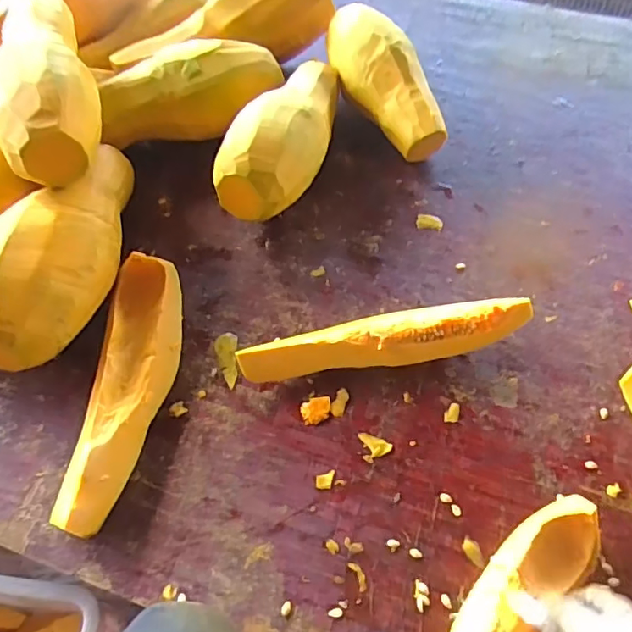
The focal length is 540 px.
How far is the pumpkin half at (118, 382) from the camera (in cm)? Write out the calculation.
Edge pixels: (165, 259), (86, 537)
Physical size ≈ 31.4 cm
Size in pixels = √((165 − 86)² + (537 − 259)²) = 289 px
Depth = focal length × physical size ÷ size in pixels = 540 × 31.4 ÷ 289 = 58.7 cm
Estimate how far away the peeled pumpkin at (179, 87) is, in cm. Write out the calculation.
Edge pixels: (100, 101), (284, 80)
Physical size ≈ 25.7 cm
Size in pixels = √((284 − 100)² + (101 − 80)²) = 185 px
Depth = focal length × physical size ÷ size in pixels = 540 × 25.7 ÷ 185 = 75.0 cm
